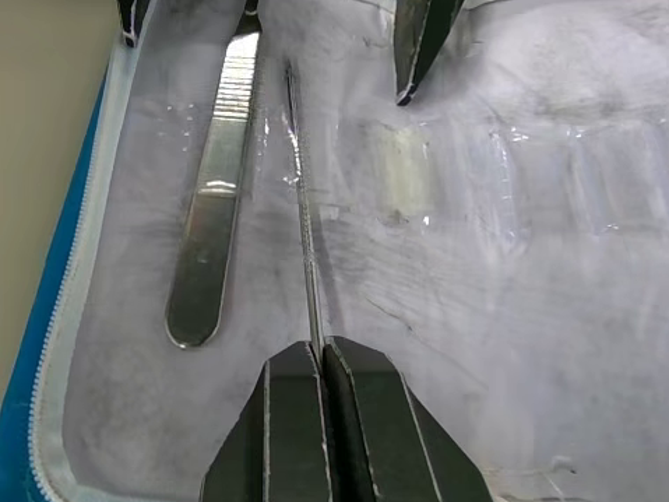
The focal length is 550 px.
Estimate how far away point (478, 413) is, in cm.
11.7
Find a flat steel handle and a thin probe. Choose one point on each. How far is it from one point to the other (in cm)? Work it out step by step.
Flat steel handle: at (210, 202), depth ≈ 13.1 cm
Thin probe: at (302, 217), depth ≈ 13.2 cm
Offset across the image ≈ 2.2 cm
Depth offset = 13.2 - 13.1 = 0.1 cm
Total distance = √(offset across the image² + depth offset²) = √(2.2² + 0.1²) = 2.2 cm
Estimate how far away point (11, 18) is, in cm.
15.9
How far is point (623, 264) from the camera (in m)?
0.135
